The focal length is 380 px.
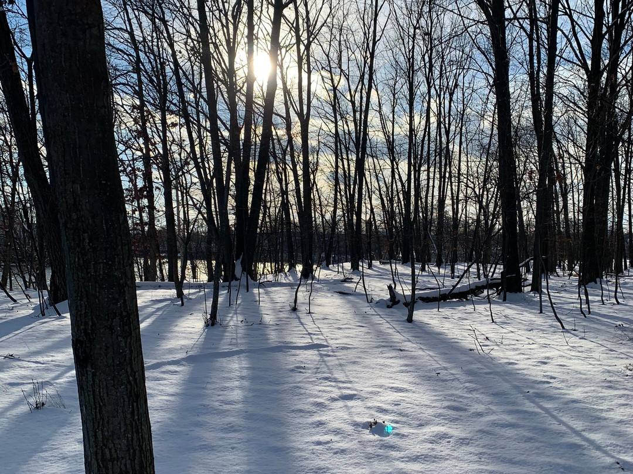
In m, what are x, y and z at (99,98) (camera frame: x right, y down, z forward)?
(-0.83, -0.53, 1.46)

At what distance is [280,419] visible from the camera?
2939 millimetres

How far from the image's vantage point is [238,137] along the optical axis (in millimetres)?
6777

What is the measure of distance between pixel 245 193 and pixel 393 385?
7159 millimetres

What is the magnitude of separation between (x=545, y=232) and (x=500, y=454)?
9489 mm

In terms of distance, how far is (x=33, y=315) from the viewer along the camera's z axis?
21.5 ft

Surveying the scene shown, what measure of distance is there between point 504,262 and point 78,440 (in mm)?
7928

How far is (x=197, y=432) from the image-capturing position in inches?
107

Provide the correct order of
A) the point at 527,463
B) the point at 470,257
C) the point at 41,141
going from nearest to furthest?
the point at 527,463 < the point at 41,141 < the point at 470,257

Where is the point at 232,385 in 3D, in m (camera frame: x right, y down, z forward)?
(-0.78, 1.38, 3.57)

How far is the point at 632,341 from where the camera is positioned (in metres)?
4.87

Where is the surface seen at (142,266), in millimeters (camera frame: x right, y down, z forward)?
(-13155, 2189, 28859)

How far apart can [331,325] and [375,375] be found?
224cm

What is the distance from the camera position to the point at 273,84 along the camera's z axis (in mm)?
10602

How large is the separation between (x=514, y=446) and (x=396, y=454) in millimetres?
813

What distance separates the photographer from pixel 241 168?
830cm

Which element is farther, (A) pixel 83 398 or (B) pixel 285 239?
(B) pixel 285 239

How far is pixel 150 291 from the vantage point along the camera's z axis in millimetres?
9734

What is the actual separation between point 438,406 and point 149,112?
255 inches

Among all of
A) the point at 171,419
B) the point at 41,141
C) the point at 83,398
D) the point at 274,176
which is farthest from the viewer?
the point at 274,176

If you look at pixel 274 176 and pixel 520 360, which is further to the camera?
pixel 274 176

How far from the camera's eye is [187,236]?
7.40 m

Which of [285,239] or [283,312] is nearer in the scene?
[283,312]
